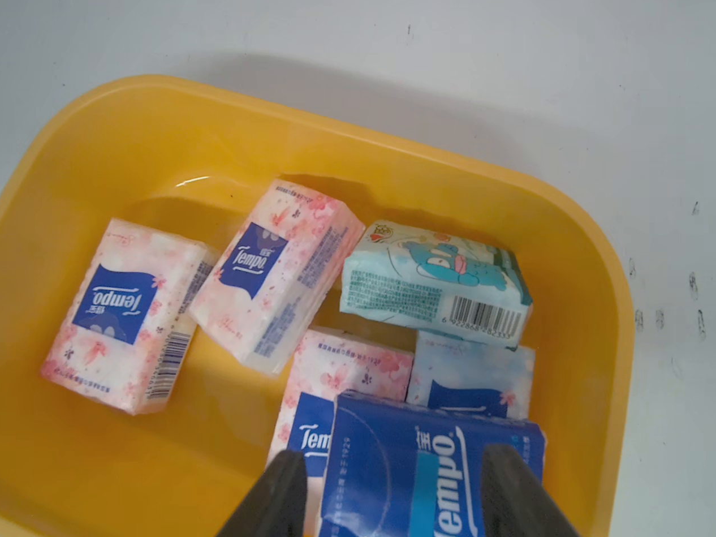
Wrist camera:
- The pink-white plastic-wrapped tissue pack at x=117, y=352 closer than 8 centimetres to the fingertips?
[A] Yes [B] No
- [B]
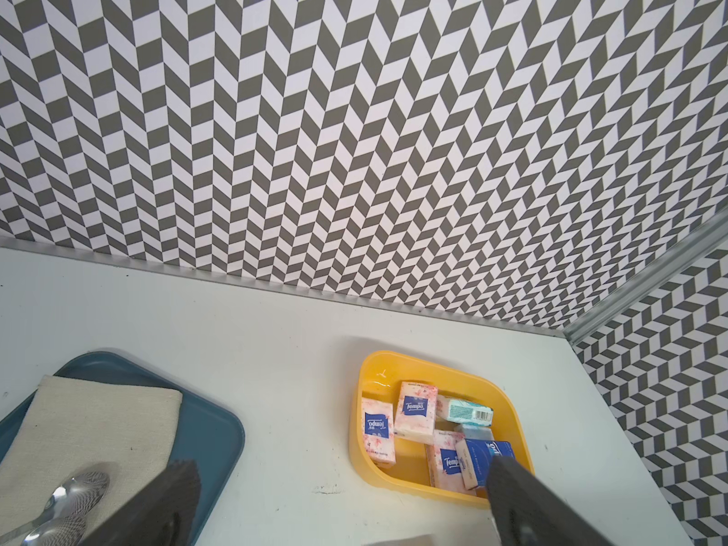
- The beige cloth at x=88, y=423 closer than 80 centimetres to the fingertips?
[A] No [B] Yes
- [B]
